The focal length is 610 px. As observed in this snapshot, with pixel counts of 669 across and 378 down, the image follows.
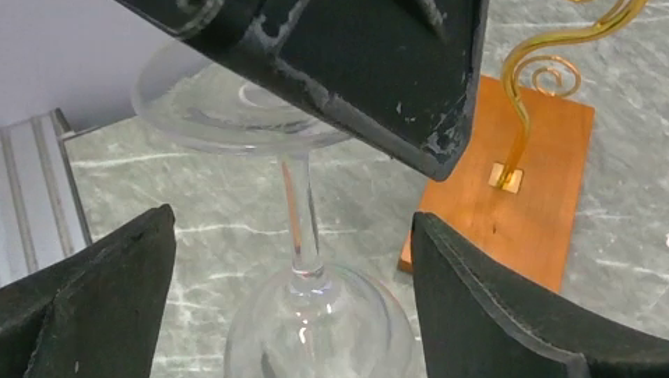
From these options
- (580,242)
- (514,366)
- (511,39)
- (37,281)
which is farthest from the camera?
(511,39)

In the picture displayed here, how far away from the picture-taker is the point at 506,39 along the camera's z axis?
63.2 centimetres

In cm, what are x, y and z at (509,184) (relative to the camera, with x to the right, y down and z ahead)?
(14.5, -0.4, 51.2)

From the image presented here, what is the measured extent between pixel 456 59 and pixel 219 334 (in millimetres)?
390

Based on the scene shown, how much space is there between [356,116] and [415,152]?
2.5 cm

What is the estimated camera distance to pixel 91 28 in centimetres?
51.6

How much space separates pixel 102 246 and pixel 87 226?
428 mm

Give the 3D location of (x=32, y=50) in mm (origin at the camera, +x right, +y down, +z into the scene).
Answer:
(-260, -119, 504)

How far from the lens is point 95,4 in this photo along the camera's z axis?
498 mm

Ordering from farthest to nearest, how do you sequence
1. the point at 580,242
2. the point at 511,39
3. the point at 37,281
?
the point at 511,39
the point at 580,242
the point at 37,281

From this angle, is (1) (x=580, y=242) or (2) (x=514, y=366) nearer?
(2) (x=514, y=366)

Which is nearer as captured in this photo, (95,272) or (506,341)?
(506,341)

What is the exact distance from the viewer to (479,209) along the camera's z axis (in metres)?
0.499

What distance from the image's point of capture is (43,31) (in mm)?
493

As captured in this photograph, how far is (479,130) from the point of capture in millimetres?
542

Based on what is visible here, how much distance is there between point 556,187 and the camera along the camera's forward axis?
1.680ft

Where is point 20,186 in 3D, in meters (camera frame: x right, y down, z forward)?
(-0.277, -0.003, 0.523)

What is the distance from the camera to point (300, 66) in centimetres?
8.1

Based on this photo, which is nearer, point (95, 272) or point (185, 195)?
point (95, 272)

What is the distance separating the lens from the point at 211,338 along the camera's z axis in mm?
461

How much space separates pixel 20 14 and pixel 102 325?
0.457 m

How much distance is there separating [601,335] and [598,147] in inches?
20.81

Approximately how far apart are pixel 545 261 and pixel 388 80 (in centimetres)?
41.2
